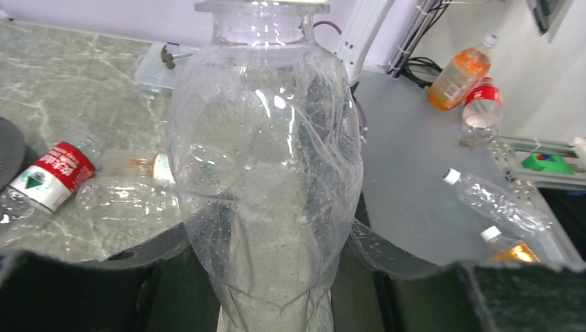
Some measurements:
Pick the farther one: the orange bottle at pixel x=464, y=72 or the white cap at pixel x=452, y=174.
The orange bottle, I'd say.
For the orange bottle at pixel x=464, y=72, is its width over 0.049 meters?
yep
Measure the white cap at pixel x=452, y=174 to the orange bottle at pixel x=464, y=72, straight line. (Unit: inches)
Looks like 11.4 inches.
